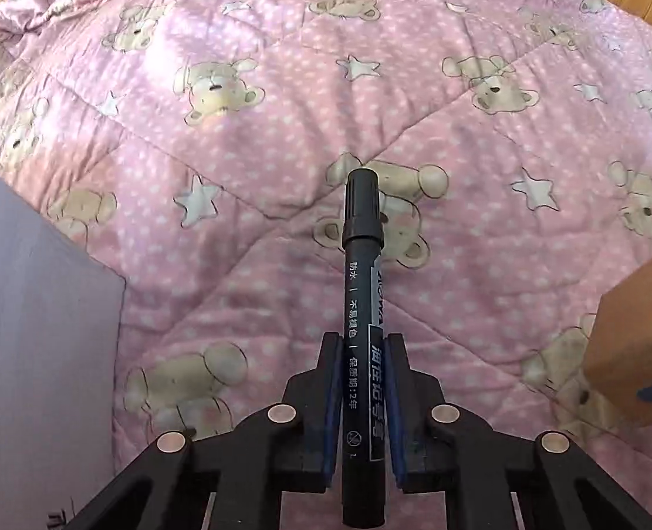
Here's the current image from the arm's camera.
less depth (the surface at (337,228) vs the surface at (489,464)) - The surface at (489,464).
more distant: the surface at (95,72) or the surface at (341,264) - The surface at (95,72).
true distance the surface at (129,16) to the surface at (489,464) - 369 millimeters.
